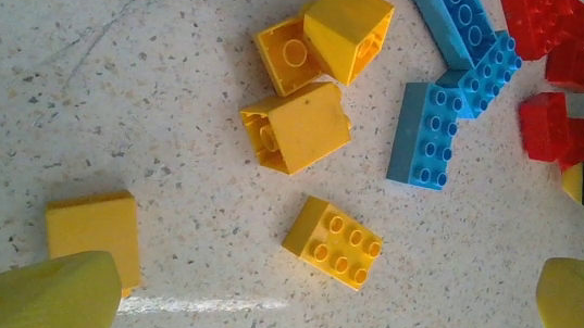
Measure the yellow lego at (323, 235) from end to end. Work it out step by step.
Real size ≈ 5.1 cm
Opposite edges: (295, 219), (372, 263)
Size in pixels = √((372 − 295)² + (263 − 219)²) = 89 px
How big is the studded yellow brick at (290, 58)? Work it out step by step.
Real size ≈ 3.1 cm
Opposite edges: (276, 25), (302, 86)
Size in pixels = √((302 − 276)² + (86 − 25)²) = 66 px
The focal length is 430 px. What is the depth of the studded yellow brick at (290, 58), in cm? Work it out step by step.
Distance from the camera = focal length × real size ÷ size in pixels = 430 × 3.1 ÷ 66 = 20.2 cm
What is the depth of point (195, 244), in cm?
20.2
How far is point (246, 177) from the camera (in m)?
0.214
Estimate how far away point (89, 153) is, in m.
0.175
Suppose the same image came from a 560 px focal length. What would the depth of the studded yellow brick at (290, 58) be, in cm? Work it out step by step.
Distance from the camera = focal length × real size ÷ size in pixels = 560 × 3.1 ÷ 66 = 26.3 cm
